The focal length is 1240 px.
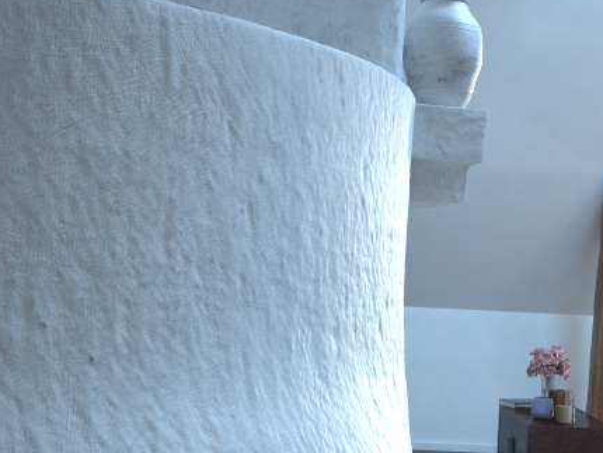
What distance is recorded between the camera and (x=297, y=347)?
7.10 feet

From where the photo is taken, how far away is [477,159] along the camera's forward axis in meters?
3.00

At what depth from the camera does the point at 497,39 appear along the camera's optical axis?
22.9 ft

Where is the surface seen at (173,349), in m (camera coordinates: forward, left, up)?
(1.94, 0.20, -0.19)

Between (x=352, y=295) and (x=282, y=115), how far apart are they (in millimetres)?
409

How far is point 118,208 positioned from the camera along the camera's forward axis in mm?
1881

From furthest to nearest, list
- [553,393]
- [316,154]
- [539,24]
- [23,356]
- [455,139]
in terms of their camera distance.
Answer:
[539,24] > [553,393] > [455,139] > [316,154] > [23,356]

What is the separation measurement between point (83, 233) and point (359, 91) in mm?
711

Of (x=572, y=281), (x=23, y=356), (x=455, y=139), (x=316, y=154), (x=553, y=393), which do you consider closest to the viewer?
(x=23, y=356)

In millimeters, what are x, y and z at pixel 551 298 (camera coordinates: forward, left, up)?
(8171, -1665, -476)

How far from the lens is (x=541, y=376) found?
6513 mm

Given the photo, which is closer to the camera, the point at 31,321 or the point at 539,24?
the point at 31,321

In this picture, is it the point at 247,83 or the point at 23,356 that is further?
the point at 247,83

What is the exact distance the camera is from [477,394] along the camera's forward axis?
825cm

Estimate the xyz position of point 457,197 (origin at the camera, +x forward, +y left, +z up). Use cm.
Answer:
(312, -39, 7)

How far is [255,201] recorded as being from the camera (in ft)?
6.81

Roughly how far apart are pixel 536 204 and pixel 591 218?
14.6 inches

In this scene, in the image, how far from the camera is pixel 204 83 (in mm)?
1978

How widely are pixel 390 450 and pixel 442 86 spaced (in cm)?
102

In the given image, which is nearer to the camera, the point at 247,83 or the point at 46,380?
the point at 46,380

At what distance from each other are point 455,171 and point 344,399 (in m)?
1.01

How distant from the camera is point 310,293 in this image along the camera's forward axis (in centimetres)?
221

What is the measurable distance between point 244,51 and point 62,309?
0.52m
